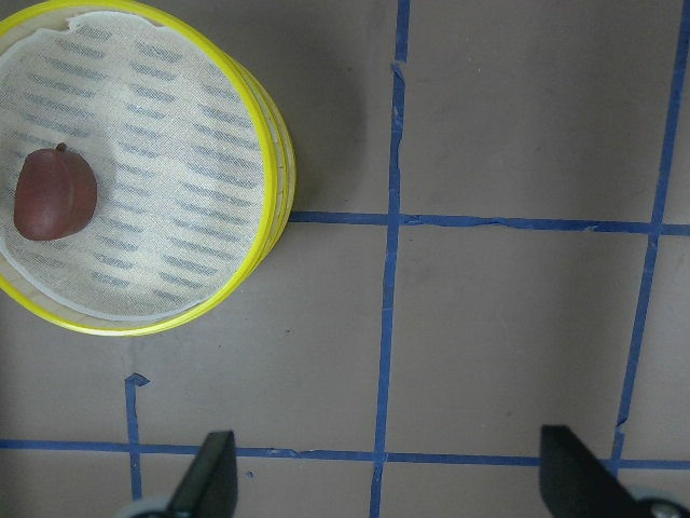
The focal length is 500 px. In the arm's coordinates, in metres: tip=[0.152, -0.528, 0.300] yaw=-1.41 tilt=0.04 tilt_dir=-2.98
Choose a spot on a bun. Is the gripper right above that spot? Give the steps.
Bun: at (53, 194)
Going straight down, the gripper lands at: (362, 274)
Error right in the picture ≈ -0.202 m
Error up in the picture ≈ 0.080 m
Picture right, in the arm's axes = (cos(yaw), sin(yaw)) = (cos(-1.41), sin(-1.41)) = (0.160, -0.987)
Picture up, in the arm's axes = (-sin(yaw), cos(yaw)) = (0.987, 0.160)
Move = error right · picture right + error up · picture up = -0.202 · (0.160, -0.987) + 0.080 · (0.987, 0.160) = (0.047, 0.212) m
Target = tip + move = (0.152, -0.528) + (0.047, 0.212) = (0.199, -0.316) m
Length of the move = √(0.047² + 0.212²) = 0.217 m
Lined up (within 0.02 m)? 0.217 ≥ 0.02, so no
